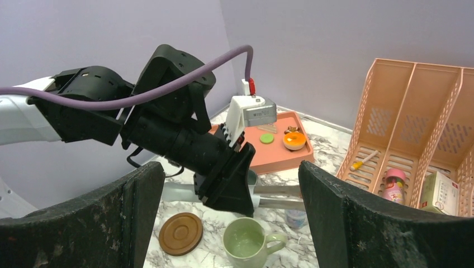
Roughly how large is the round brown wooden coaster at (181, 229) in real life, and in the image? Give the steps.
Actual size ~ 10.7 cm
Edge pixels: (164, 250), (197, 217)
Size in the image = sqrt((197 - 164)**2 + (250 - 217)**2) = 47 px
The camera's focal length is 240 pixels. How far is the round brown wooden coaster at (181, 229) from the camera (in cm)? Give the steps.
Depth = focal length * actual size / size in the image = 240 * 10.7 / 47 = 54.6 cm
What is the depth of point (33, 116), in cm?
24.6
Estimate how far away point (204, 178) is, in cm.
30.7
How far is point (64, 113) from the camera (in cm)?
24.3
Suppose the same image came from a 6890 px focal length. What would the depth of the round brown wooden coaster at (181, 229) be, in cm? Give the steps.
Depth = focal length * actual size / size in the image = 6890 * 10.7 / 47 = 1568.6 cm
